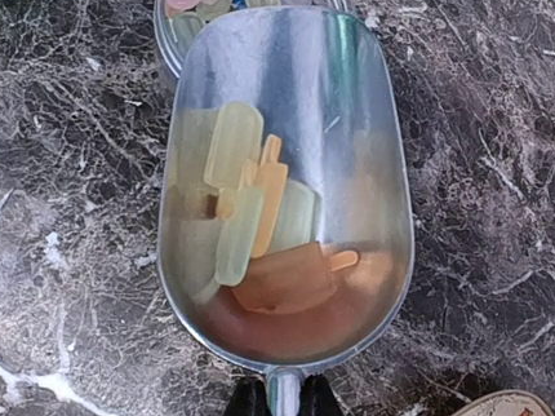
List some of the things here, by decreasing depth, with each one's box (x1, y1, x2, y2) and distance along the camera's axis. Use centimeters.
- popsicle-shaped plastic piece: [204, 102, 263, 189]; 11.4 cm
- popsicle-shaped plastic piece: [252, 134, 288, 258]; 11.1 cm
- popsicle-shaped plastic piece: [267, 180, 318, 253]; 10.7 cm
- popsicle-shaped plastic piece: [214, 186, 265, 287]; 10.5 cm
- popsicle-shaped plastic piece: [232, 242, 358, 315]; 10.3 cm
- popsicle-shaped plastic piece: [176, 220, 223, 304]; 10.1 cm

